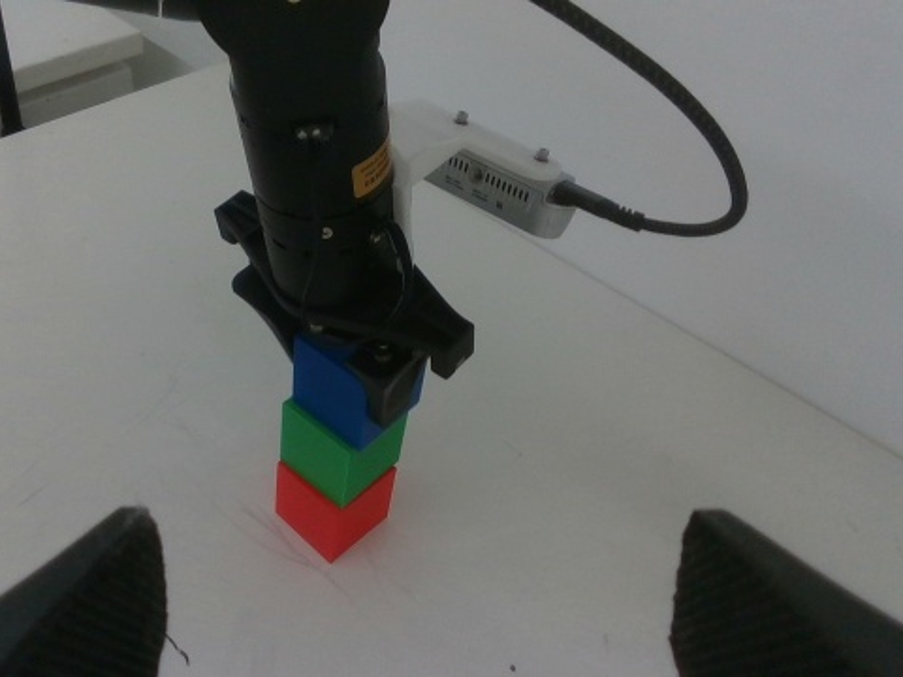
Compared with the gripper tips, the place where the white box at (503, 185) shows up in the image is higher.
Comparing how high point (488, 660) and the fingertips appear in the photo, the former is lower.
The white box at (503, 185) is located 0.28 metres from the end effector's fingertips.
